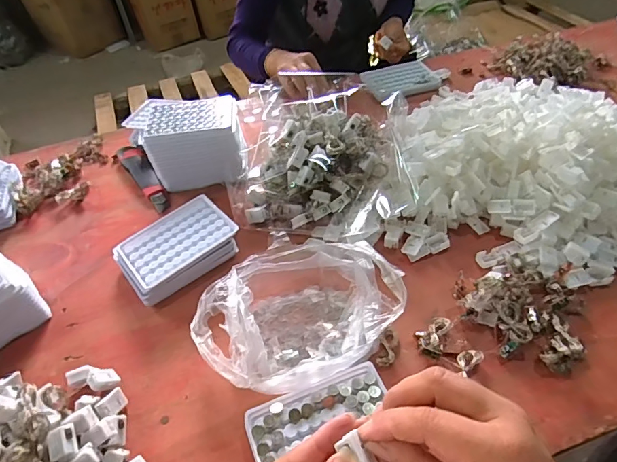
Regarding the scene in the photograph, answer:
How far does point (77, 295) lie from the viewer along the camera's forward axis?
0.54 meters

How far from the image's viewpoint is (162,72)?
2.07 meters

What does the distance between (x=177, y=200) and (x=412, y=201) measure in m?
0.34

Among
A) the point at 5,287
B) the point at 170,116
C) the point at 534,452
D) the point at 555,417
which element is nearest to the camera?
the point at 534,452

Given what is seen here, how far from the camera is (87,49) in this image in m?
2.23

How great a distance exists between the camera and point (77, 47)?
2185 millimetres

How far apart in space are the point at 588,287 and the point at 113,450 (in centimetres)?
52.2

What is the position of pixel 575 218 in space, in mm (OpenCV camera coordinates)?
(325, -15, 522)

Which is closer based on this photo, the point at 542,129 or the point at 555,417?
the point at 555,417

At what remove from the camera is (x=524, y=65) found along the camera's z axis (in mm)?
805

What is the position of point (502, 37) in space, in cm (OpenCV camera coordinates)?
(88.6, -88.3, 195.7)

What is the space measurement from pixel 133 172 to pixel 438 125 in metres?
0.48

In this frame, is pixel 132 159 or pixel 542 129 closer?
pixel 542 129

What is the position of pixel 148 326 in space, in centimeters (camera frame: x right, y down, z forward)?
(-18.6, 11.1, 49.8)

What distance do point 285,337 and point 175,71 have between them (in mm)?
1948

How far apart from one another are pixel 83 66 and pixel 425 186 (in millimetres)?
2267

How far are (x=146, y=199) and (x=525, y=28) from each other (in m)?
1.97

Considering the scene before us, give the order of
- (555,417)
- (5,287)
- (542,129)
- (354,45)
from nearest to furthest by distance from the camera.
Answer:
(555,417)
(5,287)
(542,129)
(354,45)

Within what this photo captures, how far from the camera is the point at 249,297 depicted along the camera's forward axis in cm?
45.8

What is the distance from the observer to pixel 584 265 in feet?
1.64

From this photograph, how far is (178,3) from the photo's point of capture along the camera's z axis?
7.116 feet

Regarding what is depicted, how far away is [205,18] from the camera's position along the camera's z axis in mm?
2259

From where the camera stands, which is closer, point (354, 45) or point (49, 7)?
point (354, 45)
